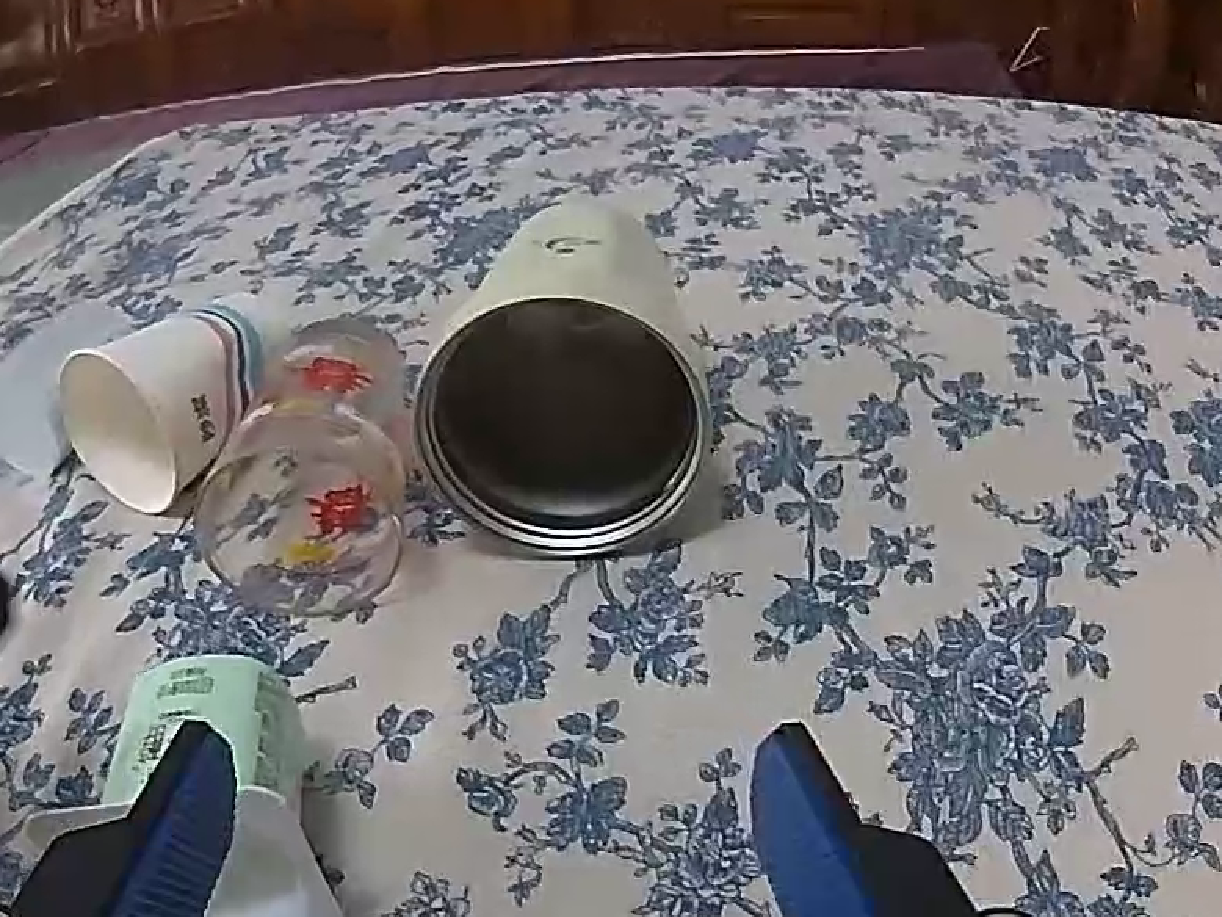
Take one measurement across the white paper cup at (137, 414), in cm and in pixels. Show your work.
True size ≈ 8.8 cm
Opposite edges: (96, 482), (205, 305)
Apparent size = √((205 − 96)² + (482 − 305)²) = 208 px
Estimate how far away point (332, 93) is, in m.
1.304
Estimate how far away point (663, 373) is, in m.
0.294
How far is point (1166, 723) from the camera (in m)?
0.227
